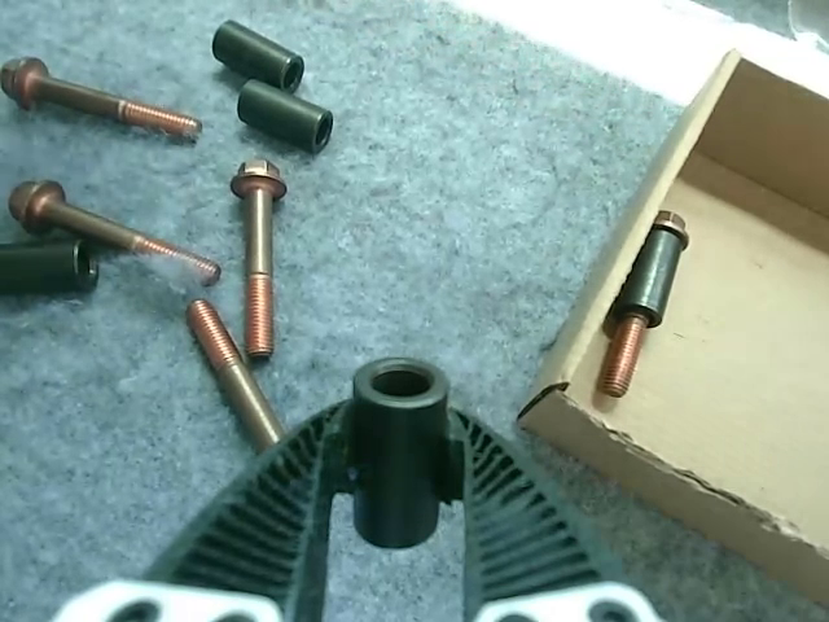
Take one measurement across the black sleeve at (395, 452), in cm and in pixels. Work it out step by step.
Real span ~ 1.9 cm
Opposite edges: (351, 457), (449, 448)
Apparent span = sqrt((449 - 351)**2 + (457 - 448)**2) = 98 px
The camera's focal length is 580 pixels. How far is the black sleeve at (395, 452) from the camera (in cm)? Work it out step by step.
Distance = focal length * real span / apparent span = 580 * 1.9 / 98 = 11.2 cm
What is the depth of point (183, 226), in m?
0.222
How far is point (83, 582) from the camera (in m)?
0.175
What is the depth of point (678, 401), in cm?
21.3
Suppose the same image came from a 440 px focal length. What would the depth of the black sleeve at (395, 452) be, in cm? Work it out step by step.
Distance = focal length * real span / apparent span = 440 * 1.9 / 98 = 8.5 cm
